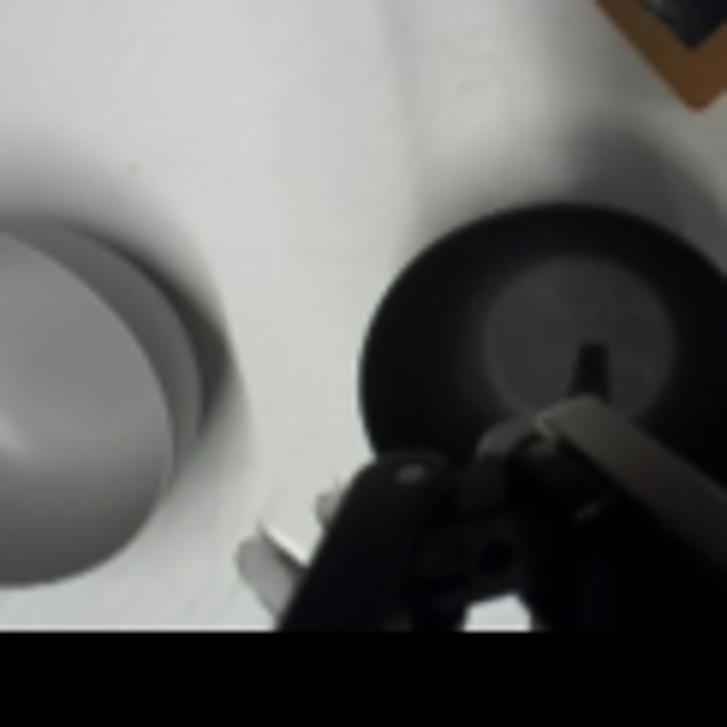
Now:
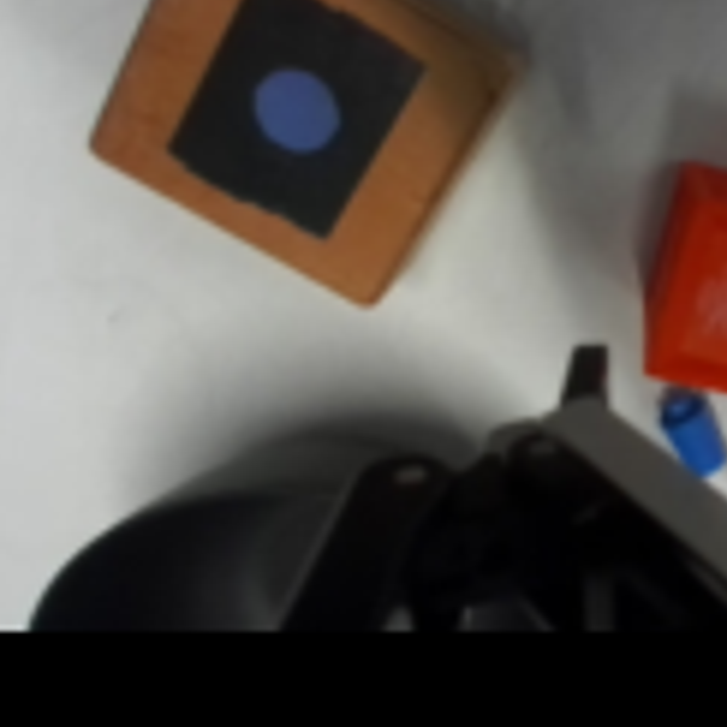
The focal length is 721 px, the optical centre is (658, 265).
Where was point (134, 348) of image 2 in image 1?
[468, 110]
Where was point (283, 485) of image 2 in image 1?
[621, 212]
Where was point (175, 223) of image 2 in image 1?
[540, 22]
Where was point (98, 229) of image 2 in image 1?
[481, 11]
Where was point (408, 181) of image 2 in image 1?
out of view
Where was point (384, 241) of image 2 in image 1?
out of view
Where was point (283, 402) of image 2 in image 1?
[563, 181]
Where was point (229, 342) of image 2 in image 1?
[542, 124]
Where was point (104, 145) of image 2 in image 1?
out of view
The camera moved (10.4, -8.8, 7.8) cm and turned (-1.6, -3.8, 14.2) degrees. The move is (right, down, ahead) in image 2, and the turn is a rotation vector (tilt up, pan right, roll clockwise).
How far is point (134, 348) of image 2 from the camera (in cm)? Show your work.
In image 1: (468, 110)
Lens distortion: small
Without the rotation = (468, 110) rotated by (1.6, 3.8, -14.2) degrees = (483, 137)
Disparity in x = 483 - 134 = 349 px
Pixels from centre = 483 - 658 = -175 px
Depth = (focal length * move right - pixels from centre * move ahead) / disparity = (721 * 10.4 - (-175) * 7.8) / 349 = (7498.4 - (-1365)) / 349 = 8863.4 / 349 = 25.4 cm
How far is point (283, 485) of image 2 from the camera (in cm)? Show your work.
In image 1: (621, 212)
Lens distortion: small
Without the rotation = (621, 212) rotated by (1.6, 3.8, -14.2) degrees = (654, 197)
Disparity in x = 654 - 283 = 371 px
Pixels from centre = 654 - 658 = -4 px
Depth = (focal length * move right - pixels from centre * move ahead) / disparity = (721 * 10.4 - (-4) * 7.8) / 371 = (7498.4 - (-31.2)) / 371 = 7529.6 / 371 = 20.3 cm
